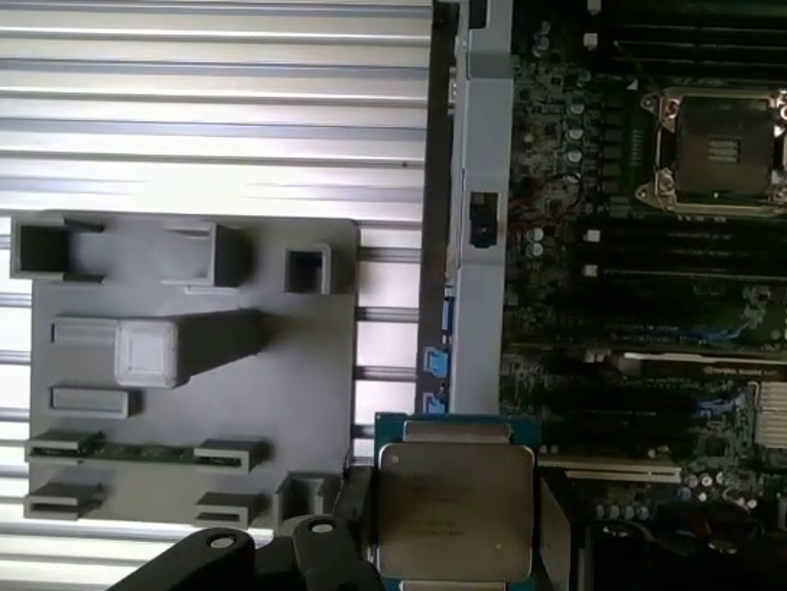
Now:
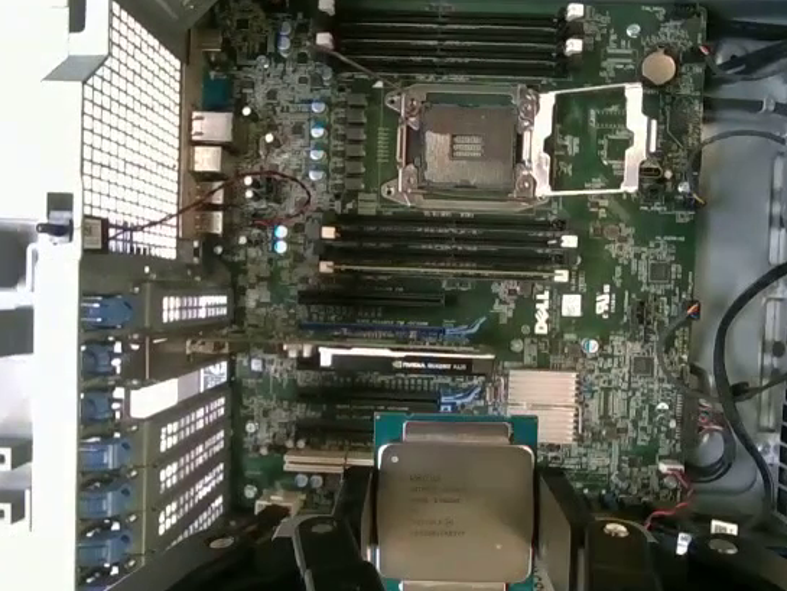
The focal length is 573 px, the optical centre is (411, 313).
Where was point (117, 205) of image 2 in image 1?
hidden
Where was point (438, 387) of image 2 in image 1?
[687, 392]
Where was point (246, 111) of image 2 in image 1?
hidden
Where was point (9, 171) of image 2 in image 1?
[235, 168]
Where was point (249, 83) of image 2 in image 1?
hidden
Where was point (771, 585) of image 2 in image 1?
on the gripper
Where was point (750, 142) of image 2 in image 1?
out of view
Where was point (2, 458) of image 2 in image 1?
[237, 462]
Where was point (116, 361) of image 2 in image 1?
hidden
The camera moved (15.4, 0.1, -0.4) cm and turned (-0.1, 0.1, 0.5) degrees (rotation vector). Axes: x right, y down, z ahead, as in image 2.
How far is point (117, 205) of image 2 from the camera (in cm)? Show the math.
In image 1: hidden, so can't triangulate
Estimated depth ≈ 25.3 cm
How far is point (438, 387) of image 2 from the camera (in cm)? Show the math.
In image 1: (687, 392)
Lens distortion: small
Without the rotation = (687, 392) rotated by (0.1, -0.1, -0.5) degrees = (686, 389)
Parallax in x = 686 − 438 = 248 px
Pixels from centre = 686 − 411 = 275 px
Depth = (focal length × move right − pixels from centre × move ahead) / parallax = (573 × 15.4 − 275 × (-0.4)) / 248 = (8824.2 − (-110)) / 248 = 8934.2 / 248 = 36.0 cm
